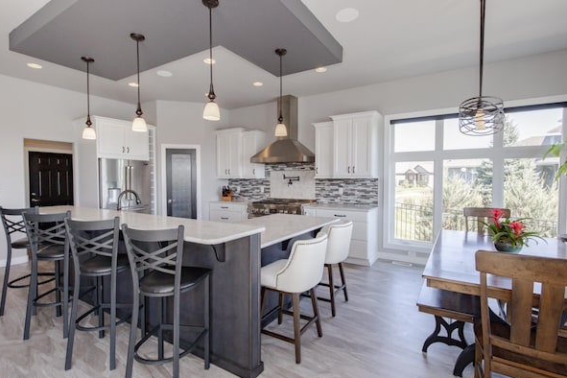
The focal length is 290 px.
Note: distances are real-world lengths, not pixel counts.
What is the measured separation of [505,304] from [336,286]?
155 centimetres

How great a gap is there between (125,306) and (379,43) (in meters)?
3.62

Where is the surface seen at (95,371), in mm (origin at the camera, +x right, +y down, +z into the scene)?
(-1303, 1267, 2005)

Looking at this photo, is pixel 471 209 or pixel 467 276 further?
pixel 471 209

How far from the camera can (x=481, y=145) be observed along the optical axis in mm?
3997

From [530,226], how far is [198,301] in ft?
14.0

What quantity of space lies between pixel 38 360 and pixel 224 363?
1384 millimetres

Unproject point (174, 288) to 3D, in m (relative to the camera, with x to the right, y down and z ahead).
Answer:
(-0.66, 0.60, 1.74)

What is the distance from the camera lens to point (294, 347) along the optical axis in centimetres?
230

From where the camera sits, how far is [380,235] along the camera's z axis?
185 inches

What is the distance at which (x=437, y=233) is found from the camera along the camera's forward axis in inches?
170

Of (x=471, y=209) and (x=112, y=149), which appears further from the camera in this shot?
(x=112, y=149)

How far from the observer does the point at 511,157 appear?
12.5 feet

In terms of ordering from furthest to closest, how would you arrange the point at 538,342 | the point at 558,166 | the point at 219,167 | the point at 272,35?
the point at 219,167 → the point at 558,166 → the point at 272,35 → the point at 538,342

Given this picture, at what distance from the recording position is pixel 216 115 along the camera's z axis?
2.63m

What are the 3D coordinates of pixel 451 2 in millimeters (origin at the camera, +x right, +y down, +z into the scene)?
(1454, -1615, 2463)

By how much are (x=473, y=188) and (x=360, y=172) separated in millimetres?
1593

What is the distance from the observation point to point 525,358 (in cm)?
146

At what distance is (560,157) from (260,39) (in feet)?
12.7

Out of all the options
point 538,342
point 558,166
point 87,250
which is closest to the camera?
point 538,342

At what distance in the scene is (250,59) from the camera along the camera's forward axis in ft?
10.9

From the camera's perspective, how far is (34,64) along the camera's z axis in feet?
12.6

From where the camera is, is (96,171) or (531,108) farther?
(96,171)
